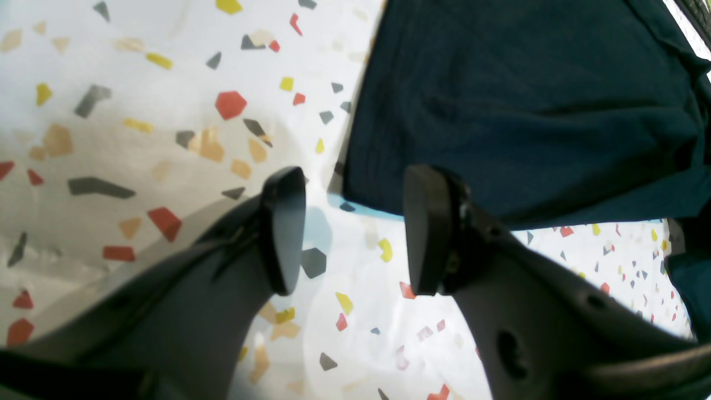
1. So how far away from us is the surface at (524, 294) in this picture?
66 mm
2. Measure the straight-line distance from the surface at (274, 286) to the surface at (524, 294).
71 mm
3. Measure how much further back the surface at (466, 93) is relative to the surface at (511, 284).
135 mm
4. The surface at (274, 286) or the surface at (520, 145), which one's closer?
the surface at (274, 286)
